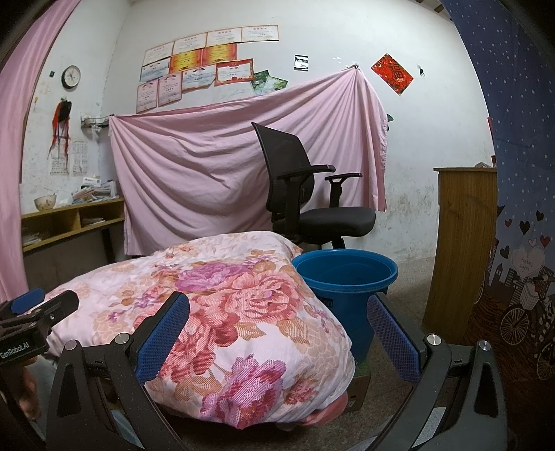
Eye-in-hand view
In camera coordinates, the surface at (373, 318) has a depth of 9.7 centimeters.
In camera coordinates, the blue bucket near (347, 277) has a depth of 60.9 centimeters.
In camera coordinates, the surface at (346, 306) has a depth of 38.1 centimeters.
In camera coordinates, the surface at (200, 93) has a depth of 119.6 centimeters.
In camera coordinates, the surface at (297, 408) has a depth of 17.1 centimeters.
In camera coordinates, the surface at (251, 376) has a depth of 15.3 centimeters.
